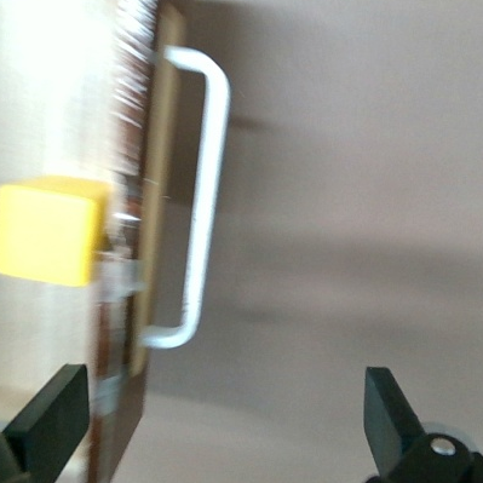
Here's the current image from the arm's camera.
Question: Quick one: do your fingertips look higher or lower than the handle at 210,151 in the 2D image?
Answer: lower

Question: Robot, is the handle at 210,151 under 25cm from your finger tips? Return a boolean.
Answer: true

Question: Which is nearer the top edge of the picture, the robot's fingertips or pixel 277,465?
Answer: the robot's fingertips

